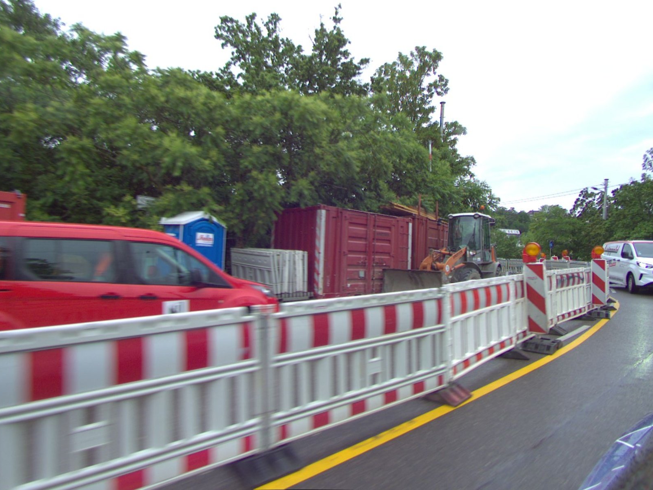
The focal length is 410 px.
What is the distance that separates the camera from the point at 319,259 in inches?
405

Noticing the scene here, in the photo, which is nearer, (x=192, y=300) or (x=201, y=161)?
(x=192, y=300)

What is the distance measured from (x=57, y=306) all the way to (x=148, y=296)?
94 centimetres

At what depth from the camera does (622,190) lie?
41.9 metres

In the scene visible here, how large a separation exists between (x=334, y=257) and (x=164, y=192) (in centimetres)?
459

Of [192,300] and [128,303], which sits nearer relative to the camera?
[128,303]

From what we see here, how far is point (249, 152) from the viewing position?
9.69 m

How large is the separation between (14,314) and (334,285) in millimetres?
7582

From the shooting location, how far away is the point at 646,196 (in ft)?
119

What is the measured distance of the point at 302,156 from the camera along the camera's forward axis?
38.3ft

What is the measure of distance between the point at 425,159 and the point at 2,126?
44.8 ft

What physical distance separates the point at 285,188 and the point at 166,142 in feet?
12.9

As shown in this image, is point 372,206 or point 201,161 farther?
point 372,206

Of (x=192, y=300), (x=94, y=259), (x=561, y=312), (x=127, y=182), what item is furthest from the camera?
(x=127, y=182)

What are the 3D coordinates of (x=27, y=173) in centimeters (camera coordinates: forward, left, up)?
(1158, 892, 204)

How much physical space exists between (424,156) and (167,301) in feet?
44.6

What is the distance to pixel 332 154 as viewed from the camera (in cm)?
1116

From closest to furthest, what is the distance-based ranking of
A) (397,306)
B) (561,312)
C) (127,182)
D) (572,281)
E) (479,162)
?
(561,312) < (572,281) < (397,306) < (127,182) < (479,162)

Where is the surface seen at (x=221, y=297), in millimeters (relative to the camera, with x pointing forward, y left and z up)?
(5528, 1451, -695)

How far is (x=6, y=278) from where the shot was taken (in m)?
3.96

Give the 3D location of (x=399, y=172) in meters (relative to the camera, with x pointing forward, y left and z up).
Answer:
(16.61, -2.94, 2.84)

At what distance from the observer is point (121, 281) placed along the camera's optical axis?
472cm

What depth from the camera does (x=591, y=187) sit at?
43608mm
